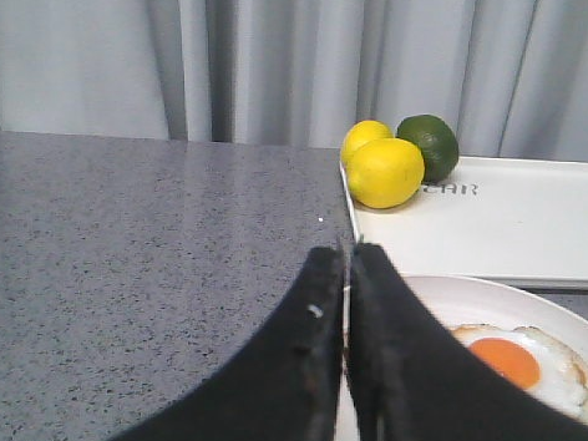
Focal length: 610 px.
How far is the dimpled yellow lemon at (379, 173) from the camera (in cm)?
58.6
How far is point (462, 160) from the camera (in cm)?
70.1
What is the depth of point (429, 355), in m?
0.08
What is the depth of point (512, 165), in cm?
70.2
